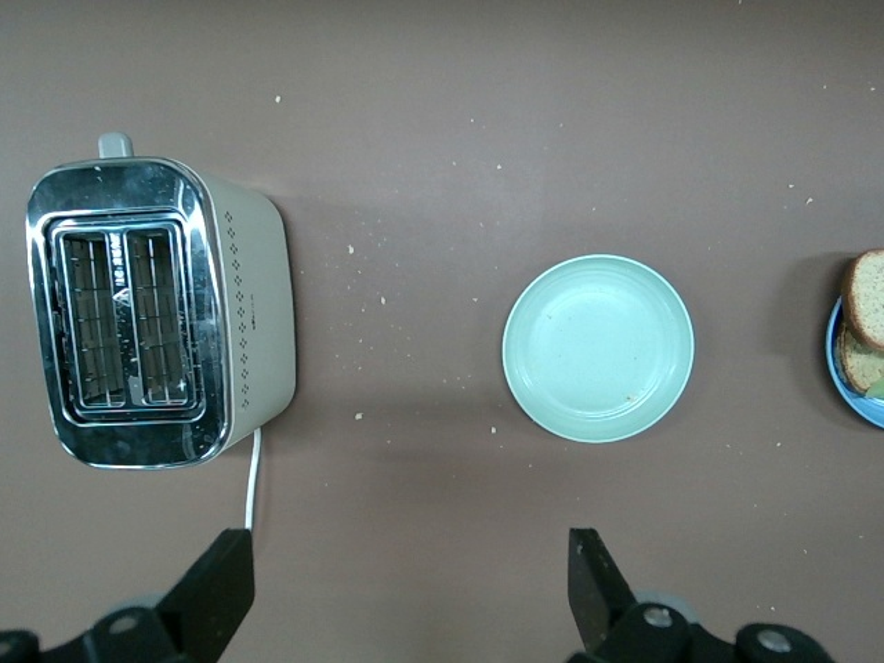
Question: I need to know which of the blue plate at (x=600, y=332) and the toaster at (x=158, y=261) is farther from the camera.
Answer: the blue plate

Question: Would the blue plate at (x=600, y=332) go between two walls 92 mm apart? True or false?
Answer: false

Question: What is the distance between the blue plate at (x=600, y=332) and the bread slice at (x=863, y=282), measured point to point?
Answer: around 251 mm

